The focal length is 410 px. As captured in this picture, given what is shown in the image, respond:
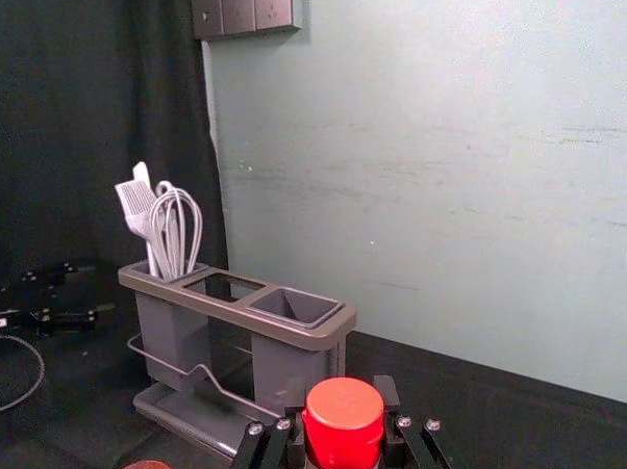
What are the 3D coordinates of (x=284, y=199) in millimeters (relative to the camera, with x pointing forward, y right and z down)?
(958, -67, -82)

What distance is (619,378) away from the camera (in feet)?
2.333

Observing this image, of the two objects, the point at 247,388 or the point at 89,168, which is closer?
the point at 247,388

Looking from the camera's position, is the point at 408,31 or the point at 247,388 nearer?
the point at 247,388

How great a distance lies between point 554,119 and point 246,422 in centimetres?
63.7

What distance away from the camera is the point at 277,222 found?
987 millimetres

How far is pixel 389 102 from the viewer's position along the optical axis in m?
0.776

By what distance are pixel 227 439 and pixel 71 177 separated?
0.703 m

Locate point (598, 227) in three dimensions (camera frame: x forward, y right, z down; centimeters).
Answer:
(66.6, 46.5, -1.2)

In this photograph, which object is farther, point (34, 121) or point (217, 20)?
point (217, 20)

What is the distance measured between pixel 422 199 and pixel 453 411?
44.8 centimetres

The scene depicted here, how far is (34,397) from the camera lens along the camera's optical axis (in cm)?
45.7

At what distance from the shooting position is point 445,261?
0.812m

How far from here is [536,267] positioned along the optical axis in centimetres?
73.1

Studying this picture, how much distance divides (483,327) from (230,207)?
64.8 centimetres

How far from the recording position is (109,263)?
2.954 feet

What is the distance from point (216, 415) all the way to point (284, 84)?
680mm

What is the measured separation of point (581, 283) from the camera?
27.64 inches

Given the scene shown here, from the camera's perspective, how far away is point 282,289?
1.145ft

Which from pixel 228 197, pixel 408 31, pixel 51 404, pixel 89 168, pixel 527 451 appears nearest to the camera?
pixel 527 451

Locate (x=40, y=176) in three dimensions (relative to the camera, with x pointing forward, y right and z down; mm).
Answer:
(812, -546, -117)

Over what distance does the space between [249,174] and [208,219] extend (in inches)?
6.21

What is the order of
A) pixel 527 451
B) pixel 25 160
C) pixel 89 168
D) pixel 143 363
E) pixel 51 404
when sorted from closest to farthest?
pixel 527 451 < pixel 51 404 < pixel 143 363 < pixel 25 160 < pixel 89 168
